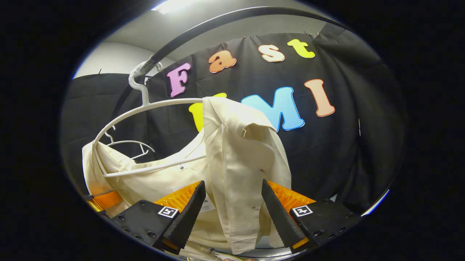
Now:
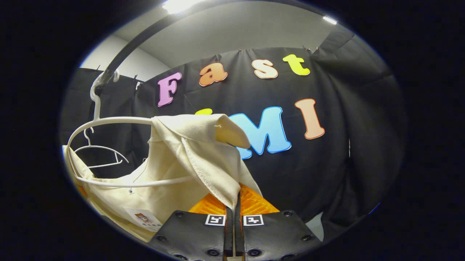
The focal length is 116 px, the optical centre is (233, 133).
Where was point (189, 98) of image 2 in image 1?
[202, 85]
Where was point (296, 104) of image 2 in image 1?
[305, 84]
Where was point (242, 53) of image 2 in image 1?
[247, 39]
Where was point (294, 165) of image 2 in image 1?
[309, 142]
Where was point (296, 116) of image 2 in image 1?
[306, 95]
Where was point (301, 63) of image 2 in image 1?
[305, 47]
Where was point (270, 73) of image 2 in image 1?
[277, 56]
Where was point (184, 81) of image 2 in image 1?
[193, 70]
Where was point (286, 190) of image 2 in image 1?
[302, 168]
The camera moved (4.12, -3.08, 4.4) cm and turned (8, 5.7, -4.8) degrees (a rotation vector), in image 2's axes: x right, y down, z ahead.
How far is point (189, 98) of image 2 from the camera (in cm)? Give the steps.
In image 1: (202, 85)
Lens distortion: too large to triangulate
Depth by eye: about 81.4 cm
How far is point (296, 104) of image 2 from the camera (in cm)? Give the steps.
In image 1: (305, 84)
Lens distortion: too large to triangulate
Depth by eye: about 70.9 cm
